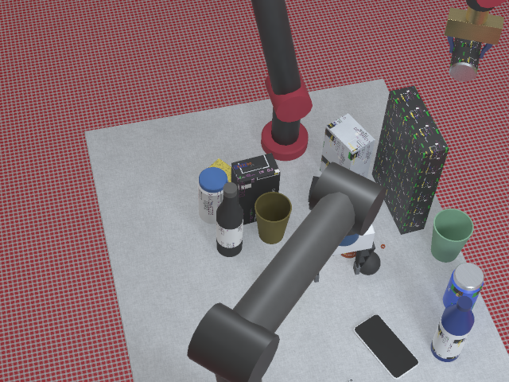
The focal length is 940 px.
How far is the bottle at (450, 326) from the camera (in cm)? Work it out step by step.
Real size ≈ 6.2 cm
Opposite edges: (439, 322), (468, 334)
Size in pixels = √((468 - 439)² + (334 - 322)²) = 31 px
Depth = focal length × real size / size in pixels = 940 × 6.2 / 31 = 188.0 cm
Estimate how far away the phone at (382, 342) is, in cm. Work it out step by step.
Real size ≈ 14.6 cm
Opposite edges: (364, 321), (407, 372)
Size in pixels = √((407 - 364)² + (372 - 321)²) = 67 px
Depth = focal length × real size / size in pixels = 940 × 14.6 / 67 = 204.8 cm
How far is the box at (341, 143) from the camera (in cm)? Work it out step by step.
Real size ≈ 11.9 cm
Opposite edges: (323, 141), (372, 148)
Size in pixels = √((372 - 323)² + (148 - 141)²) = 49 px
Depth = focal length × real size / size in pixels = 940 × 11.9 / 49 = 228.3 cm
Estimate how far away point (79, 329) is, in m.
3.10
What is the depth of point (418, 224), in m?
2.21
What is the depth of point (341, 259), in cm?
218.1
